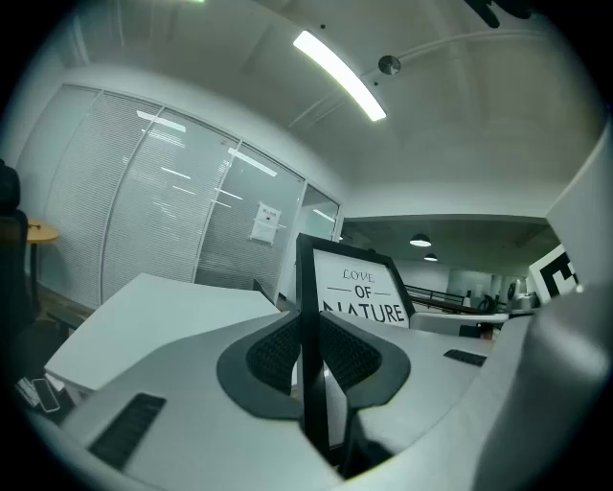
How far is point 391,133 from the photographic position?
6.918 ft

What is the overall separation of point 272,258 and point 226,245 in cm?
66.3

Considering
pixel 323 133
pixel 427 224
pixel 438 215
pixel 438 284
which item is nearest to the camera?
pixel 438 215

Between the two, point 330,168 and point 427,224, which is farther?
point 427,224

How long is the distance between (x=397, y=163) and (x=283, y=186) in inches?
85.97

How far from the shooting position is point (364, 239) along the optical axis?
6.215 metres

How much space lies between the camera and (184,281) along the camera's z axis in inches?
51.50

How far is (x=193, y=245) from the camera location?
136.7 cm

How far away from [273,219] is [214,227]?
78.9 centimetres

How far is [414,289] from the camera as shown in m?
5.886

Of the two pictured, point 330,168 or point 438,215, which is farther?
point 330,168

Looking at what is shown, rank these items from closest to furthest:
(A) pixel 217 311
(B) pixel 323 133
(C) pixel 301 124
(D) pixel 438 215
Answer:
(A) pixel 217 311 < (D) pixel 438 215 < (C) pixel 301 124 < (B) pixel 323 133

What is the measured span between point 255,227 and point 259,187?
0.543m

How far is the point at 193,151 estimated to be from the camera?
4.015 ft

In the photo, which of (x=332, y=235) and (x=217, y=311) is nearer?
(x=217, y=311)

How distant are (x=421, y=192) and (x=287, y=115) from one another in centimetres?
248.3

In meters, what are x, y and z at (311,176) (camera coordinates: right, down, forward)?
(0.046, -1.147, 2.353)

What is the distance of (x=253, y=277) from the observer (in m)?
1.868

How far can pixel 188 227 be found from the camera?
1.311 metres

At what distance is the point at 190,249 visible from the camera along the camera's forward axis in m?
1.341

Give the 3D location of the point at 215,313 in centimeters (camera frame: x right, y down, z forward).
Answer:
(-55.4, 41.0, 71.7)

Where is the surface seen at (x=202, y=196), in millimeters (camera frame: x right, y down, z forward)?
(-1201, -537, 1374)

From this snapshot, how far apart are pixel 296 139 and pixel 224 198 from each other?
1.509 m
